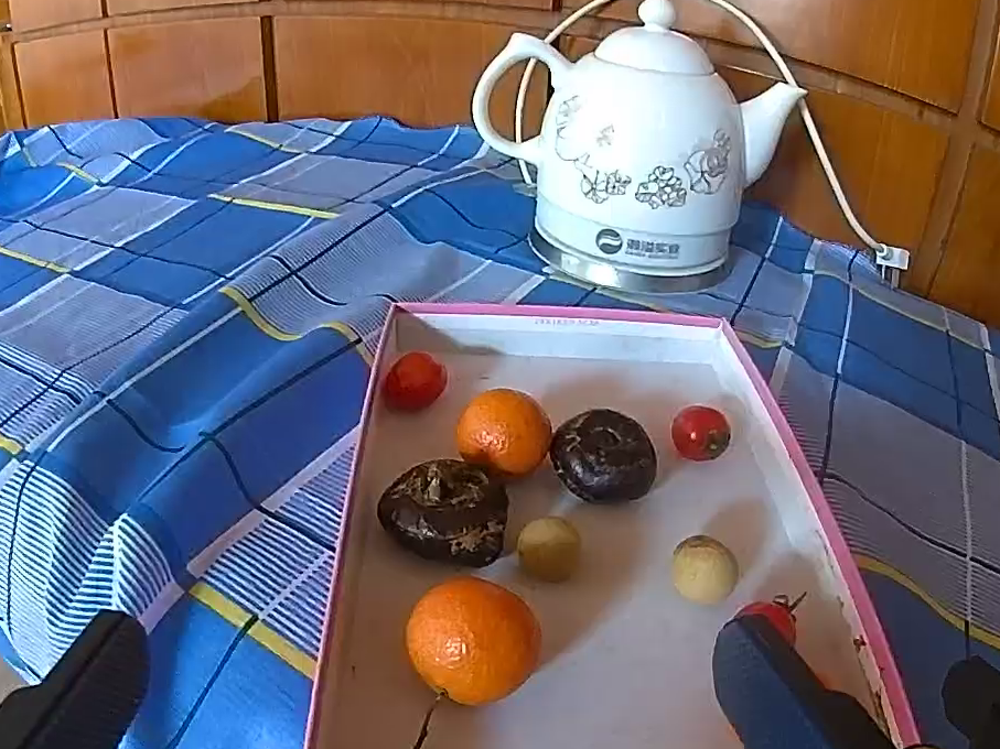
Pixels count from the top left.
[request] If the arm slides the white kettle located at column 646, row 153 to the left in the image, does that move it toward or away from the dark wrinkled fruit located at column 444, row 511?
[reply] toward
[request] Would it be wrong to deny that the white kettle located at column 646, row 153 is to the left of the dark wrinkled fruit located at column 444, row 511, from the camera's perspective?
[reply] no
